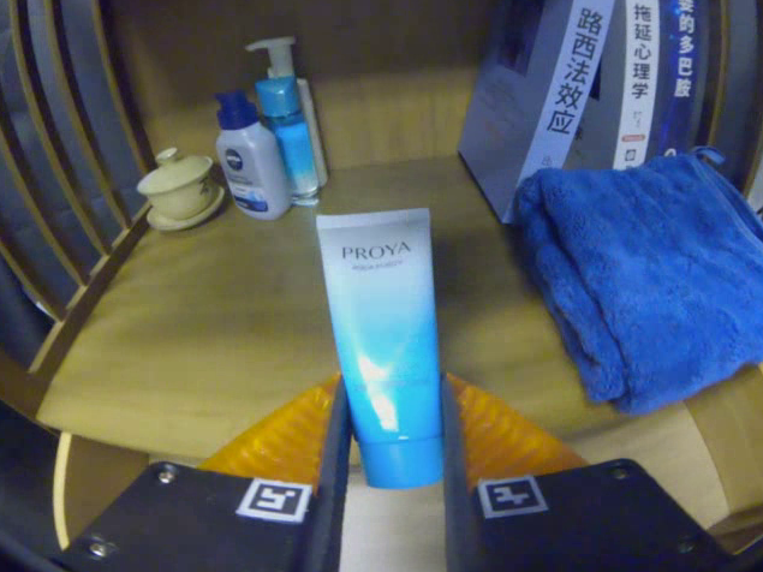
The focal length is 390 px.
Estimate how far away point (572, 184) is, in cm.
22.9
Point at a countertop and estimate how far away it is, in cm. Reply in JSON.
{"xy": [197, 326], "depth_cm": 25.0}
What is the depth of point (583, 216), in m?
0.207
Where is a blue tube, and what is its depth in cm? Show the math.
Position in the image: (380, 326)
Edges: (338, 353), (439, 346)
Span in pixels = sqrt((439 - 338)^2 + (353 - 346)^2) = 101 px
True span: about 3.4 cm
Depth = focal length * true span / span in pixels = 390 * 3.4 / 101 = 13.1 cm
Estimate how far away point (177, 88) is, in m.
0.357
